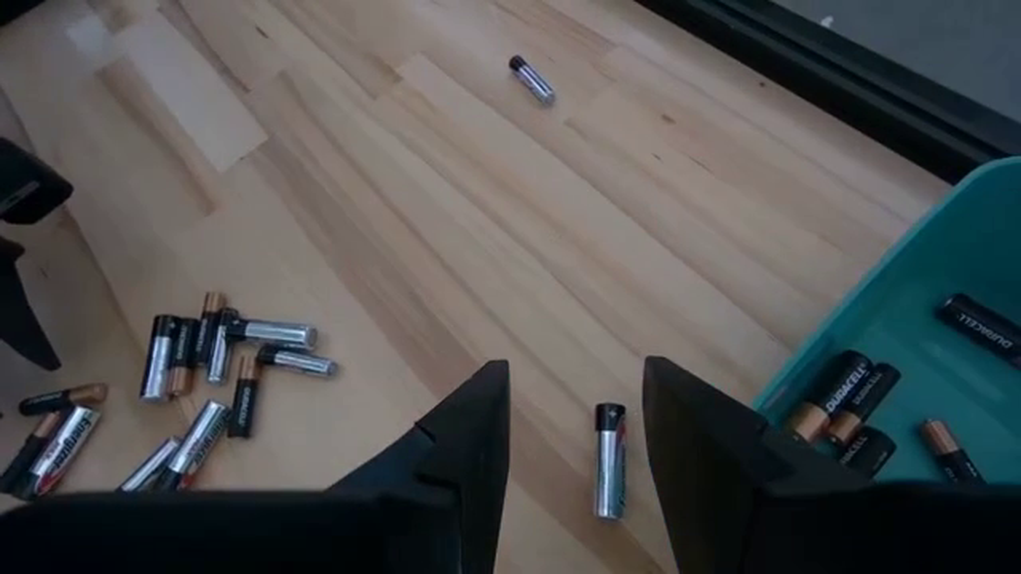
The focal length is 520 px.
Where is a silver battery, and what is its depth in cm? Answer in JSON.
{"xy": [165, 452], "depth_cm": 26.2}
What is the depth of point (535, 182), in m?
0.308
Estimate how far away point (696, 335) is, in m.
0.257
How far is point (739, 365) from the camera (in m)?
0.248
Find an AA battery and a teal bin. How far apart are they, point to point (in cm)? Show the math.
AA battery: pixel (86, 396), depth ~ 28.4 cm
Teal bin: pixel (954, 255), depth ~ 22.8 cm
Difference in the image plane ~ 43.8 cm
Depth difference = 28.4 - 22.8 = 5.6 cm
Total distance = sqrt(difference in the image plane**2 + depth difference**2) = sqrt(43.8**2 + 5.6**2) = 44.2 cm
